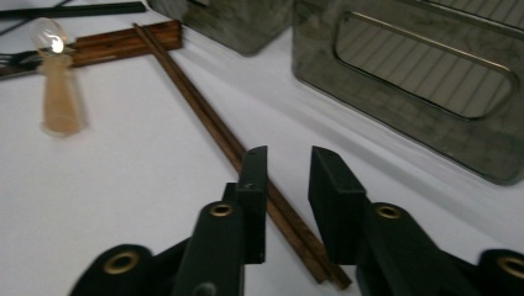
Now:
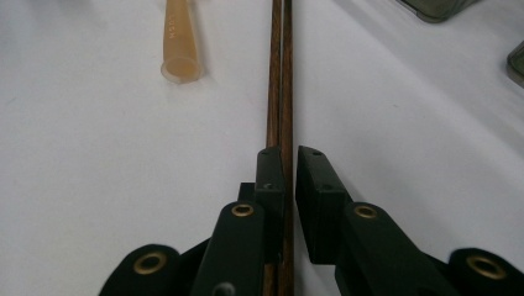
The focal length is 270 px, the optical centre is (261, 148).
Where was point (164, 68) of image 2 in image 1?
[47, 128]
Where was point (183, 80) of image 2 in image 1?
[66, 134]
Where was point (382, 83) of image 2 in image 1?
[217, 102]
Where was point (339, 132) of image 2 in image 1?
[188, 143]
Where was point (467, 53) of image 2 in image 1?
[272, 71]
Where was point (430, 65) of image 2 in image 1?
[249, 84]
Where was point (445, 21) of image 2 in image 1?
[257, 54]
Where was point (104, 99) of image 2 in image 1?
out of view
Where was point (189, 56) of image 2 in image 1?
[65, 114]
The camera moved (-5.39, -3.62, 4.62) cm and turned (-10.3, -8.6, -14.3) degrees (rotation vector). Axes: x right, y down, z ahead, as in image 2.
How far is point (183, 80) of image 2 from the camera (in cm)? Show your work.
In image 1: (66, 134)
Lens distortion: small
With the camera's turn undone = (66, 134) rotated by (10.3, 8.6, 14.3) degrees = (130, 47)
Shift in x = 130 − 183 = -53 px
Pixels from centre = 130 − 261 = -131 px
Depth = (focal length × move right − pixels from centre × move ahead) / shift = (270 × (-5.39) − (-131) × 4.62) / (-53) = (-1455.3 − (-605.22)) / (-53) = -850.08 / (-53) = 16.0 cm
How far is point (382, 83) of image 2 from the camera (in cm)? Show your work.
In image 1: (217, 102)
Lens distortion: small
With the camera's turn undone = (217, 102) rotated by (10.3, 8.6, 14.3) degrees = (276, 46)
Shift in x = 276 − 382 = -106 px
Pixels from centre = 276 − 261 = 15 px
Depth = (focal length × move right − pixels from centre × move ahead) / shift = (270 × (-5.39) − 15 × 4.62) / (-106) = (-1455.3 − 69.3) / (-106) = -1524.6 / (-106) = 14.4 cm
